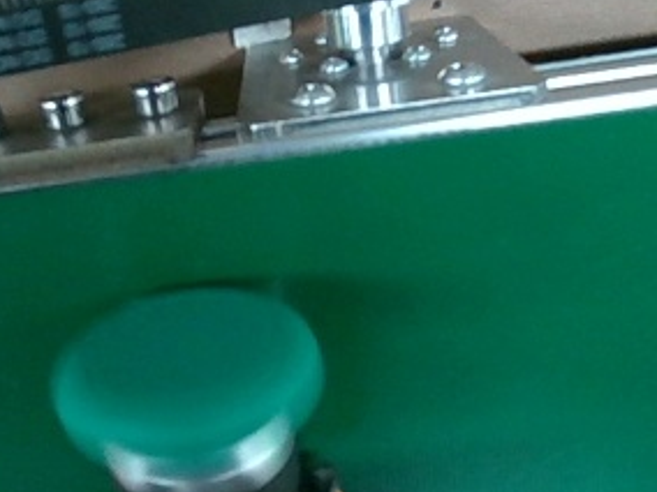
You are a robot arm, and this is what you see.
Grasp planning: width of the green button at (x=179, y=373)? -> 4.2 centimetres
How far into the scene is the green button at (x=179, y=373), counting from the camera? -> 13.6 centimetres
